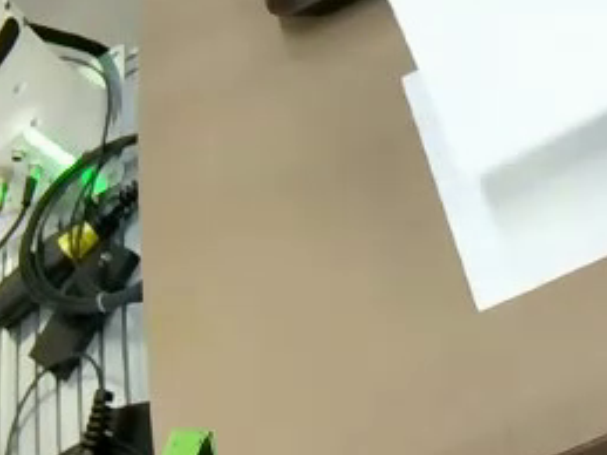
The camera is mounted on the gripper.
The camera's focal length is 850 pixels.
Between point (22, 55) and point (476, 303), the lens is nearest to point (476, 303).
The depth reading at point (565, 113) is 447 mm.
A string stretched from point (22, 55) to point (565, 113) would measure 655 mm.
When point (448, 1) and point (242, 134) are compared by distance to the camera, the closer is point (448, 1).
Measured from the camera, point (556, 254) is 491 mm away.
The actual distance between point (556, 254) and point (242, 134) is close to 286 mm.
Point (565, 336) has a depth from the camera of 463 mm.
